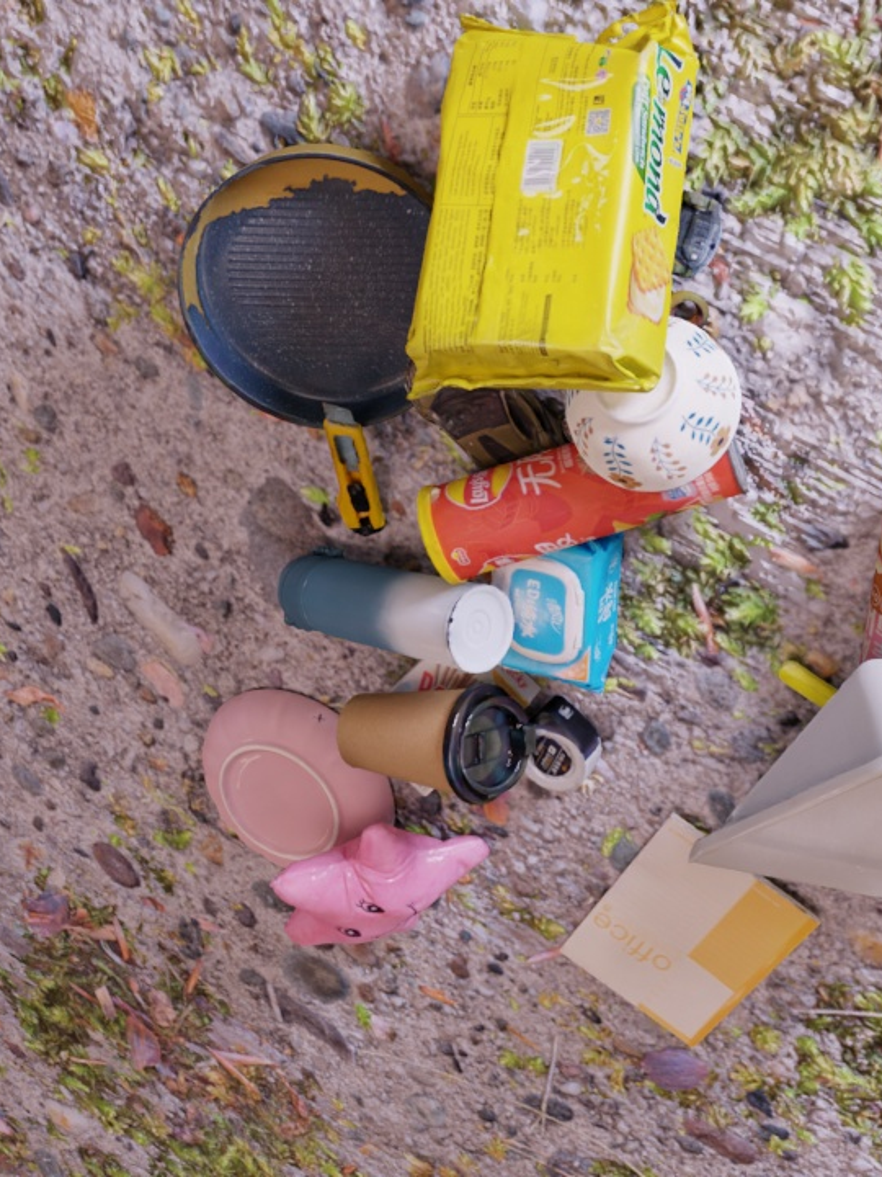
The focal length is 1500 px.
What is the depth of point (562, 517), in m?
0.98
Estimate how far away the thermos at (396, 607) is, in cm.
112.8
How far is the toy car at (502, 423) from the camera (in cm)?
102.8
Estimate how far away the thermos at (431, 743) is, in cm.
116.3
